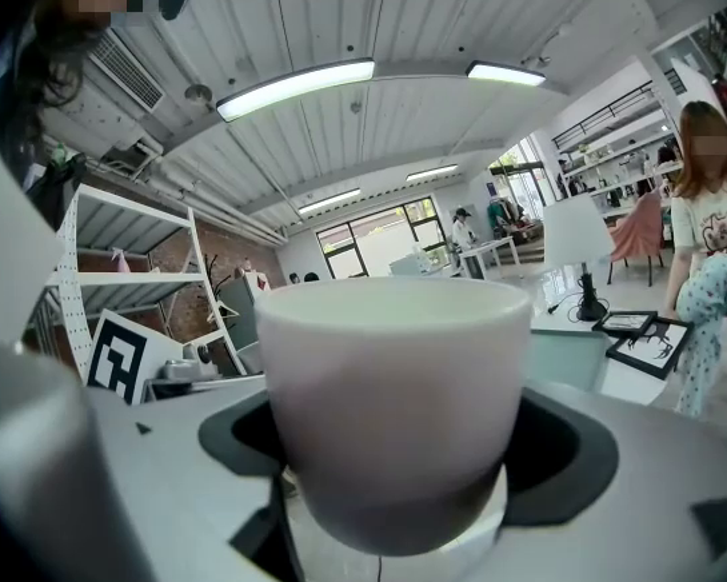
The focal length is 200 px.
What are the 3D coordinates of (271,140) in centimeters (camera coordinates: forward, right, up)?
(196.8, -113.6, 173.4)

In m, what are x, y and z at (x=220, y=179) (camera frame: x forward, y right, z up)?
(2.243, -1.951, 1.440)

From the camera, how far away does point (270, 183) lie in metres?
2.849

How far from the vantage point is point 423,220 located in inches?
187.40

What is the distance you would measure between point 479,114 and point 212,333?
14.177 feet

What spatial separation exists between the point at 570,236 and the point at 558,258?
0.217 ft

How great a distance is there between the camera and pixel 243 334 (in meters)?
2.107

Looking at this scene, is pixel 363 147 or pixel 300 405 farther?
pixel 363 147

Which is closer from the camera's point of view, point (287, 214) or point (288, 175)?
point (288, 175)

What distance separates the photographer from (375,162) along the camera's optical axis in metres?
3.171

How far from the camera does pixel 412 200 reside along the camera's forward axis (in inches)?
184.90

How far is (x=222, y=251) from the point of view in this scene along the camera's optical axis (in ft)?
8.879

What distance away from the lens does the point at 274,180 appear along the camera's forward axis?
2.557m

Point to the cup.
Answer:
(388, 394)

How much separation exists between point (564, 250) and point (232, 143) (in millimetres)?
2856

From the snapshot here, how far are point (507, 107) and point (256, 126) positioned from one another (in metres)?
3.756

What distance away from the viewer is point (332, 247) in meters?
4.854

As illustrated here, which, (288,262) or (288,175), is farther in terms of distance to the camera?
(288,262)
